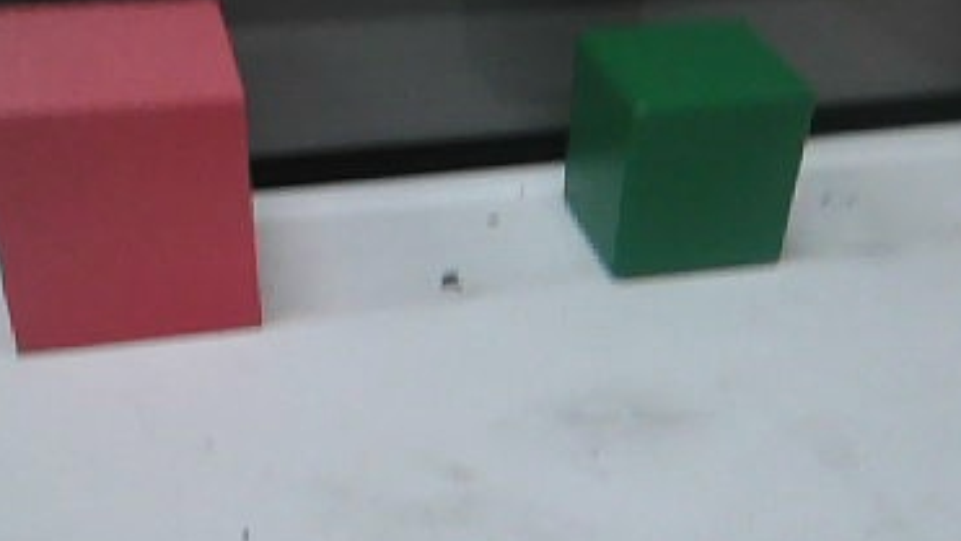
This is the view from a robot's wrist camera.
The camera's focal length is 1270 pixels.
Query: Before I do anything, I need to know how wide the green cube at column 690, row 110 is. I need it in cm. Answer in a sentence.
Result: Edge to edge, the green cube at column 690, row 110 spans 6.5cm.
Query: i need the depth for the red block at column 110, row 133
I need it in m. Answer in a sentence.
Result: Looking through the camera, the red block at column 110, row 133 is about 0.283m away.
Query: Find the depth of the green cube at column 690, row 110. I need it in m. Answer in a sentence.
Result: The green cube at column 690, row 110 sits 0.318m from the camera.
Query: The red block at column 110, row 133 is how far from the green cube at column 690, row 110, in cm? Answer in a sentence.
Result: The distance of the green cube at column 690, row 110 from the red block at column 110, row 133 is about 14.1cm.
